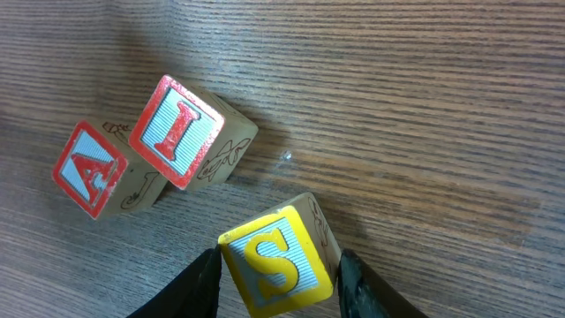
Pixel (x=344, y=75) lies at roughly 11 centimeters from the camera.
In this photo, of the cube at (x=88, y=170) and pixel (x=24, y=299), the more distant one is pixel (x=24, y=299).
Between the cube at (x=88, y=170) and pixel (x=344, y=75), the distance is 10 centimeters.
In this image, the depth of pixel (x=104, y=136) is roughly 11 centimeters.
